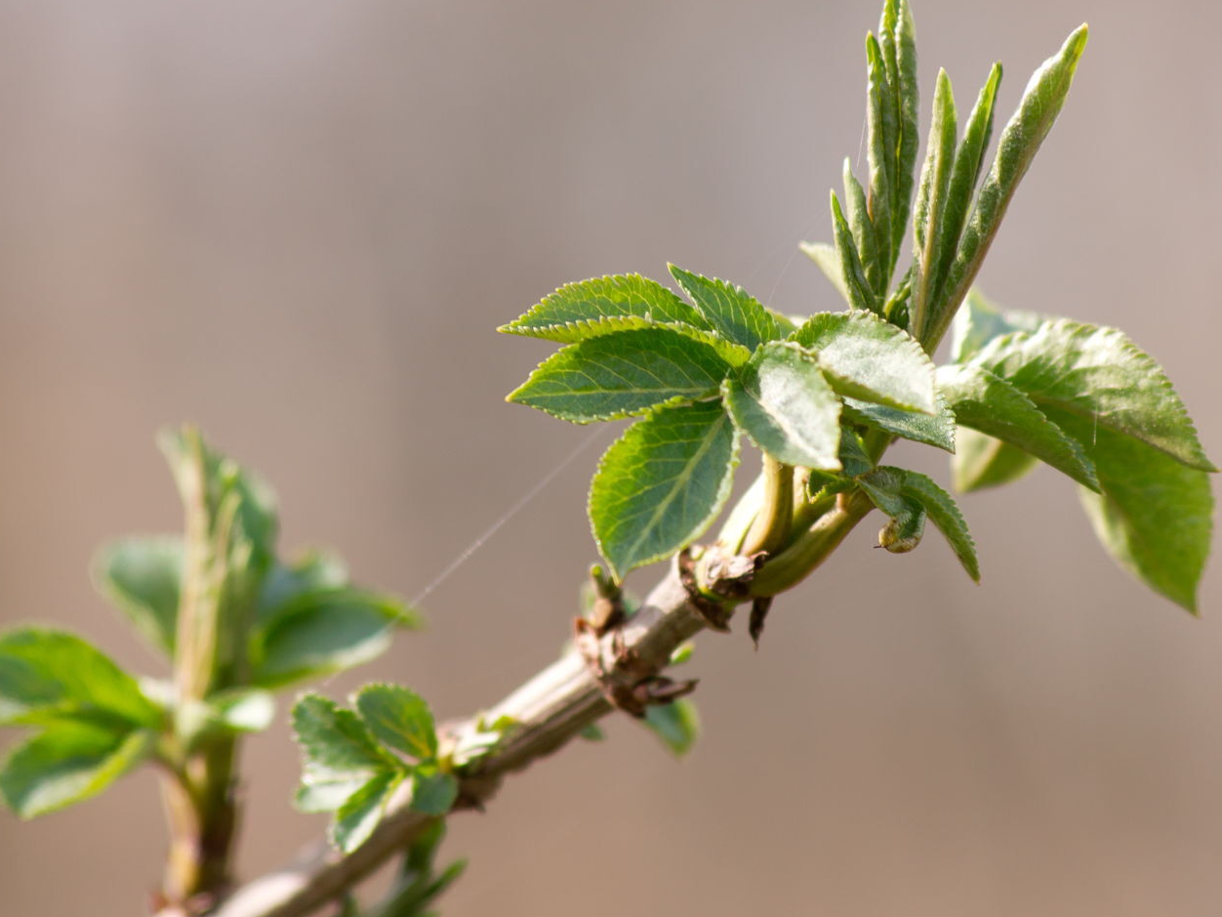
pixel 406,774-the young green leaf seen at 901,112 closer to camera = The young green leaf seen at 901,112.
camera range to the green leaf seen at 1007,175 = 18.0cm.
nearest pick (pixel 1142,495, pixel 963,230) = Pixel 963,230.
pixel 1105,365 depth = 19.8cm.
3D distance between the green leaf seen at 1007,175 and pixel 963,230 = 1.0cm.
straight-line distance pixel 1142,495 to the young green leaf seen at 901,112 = 7.7cm.
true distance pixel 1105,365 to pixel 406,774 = 12.4cm.
